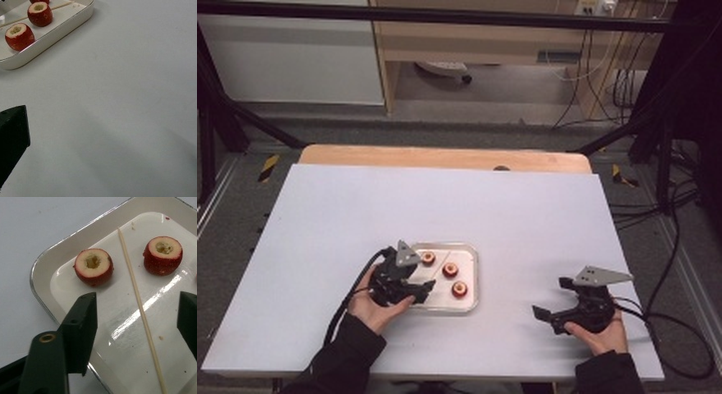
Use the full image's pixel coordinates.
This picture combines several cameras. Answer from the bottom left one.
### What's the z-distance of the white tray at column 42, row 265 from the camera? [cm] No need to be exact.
15 centimetres.

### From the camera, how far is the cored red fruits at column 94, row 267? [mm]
142 millimetres.

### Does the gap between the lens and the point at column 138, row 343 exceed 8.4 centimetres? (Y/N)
Y.

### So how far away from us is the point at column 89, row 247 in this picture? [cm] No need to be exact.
16 centimetres.

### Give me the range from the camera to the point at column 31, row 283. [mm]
134 millimetres.

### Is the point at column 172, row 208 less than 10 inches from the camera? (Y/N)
Y.

